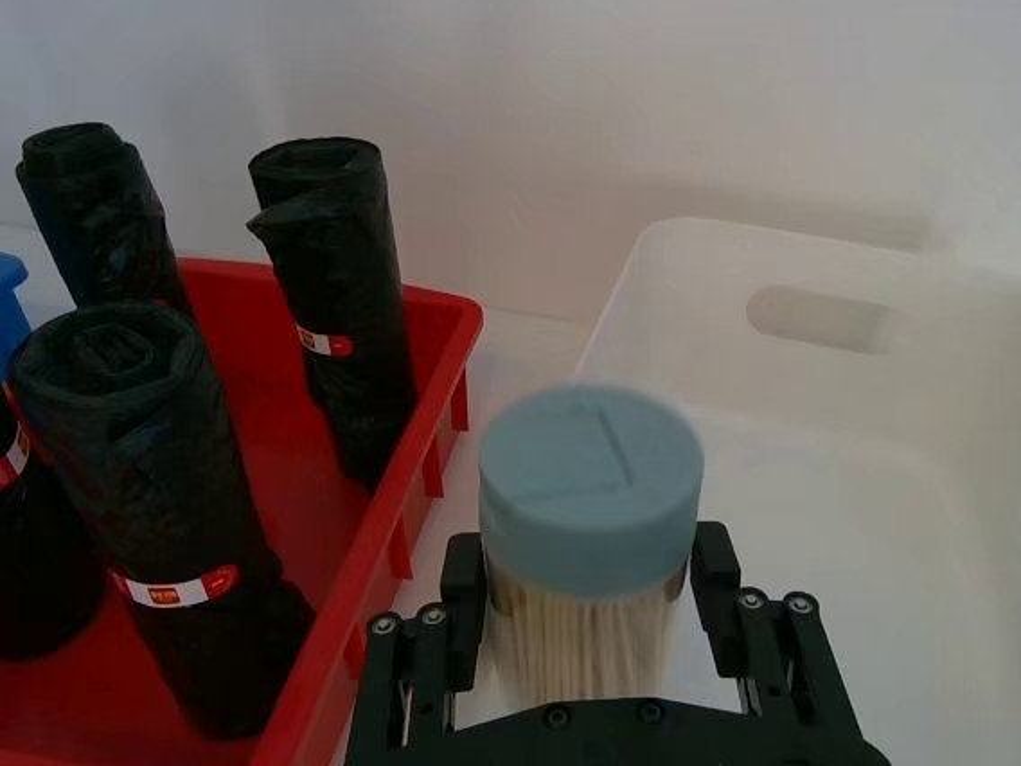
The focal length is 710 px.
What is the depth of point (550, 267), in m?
0.454
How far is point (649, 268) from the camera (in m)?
0.339
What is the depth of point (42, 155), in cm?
25.7
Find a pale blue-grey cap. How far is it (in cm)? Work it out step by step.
Position in the image: (588, 468)
Endpoints: (480, 490), (700, 490)
Apparent span = 700 - 480 = 220 px
Actual span: about 4.2 cm
Distance from the camera = focal length * actual span / apparent span = 710 * 4.2 / 220 = 13.6 cm
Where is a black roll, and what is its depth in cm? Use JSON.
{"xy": [320, 225], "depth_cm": 25.4}
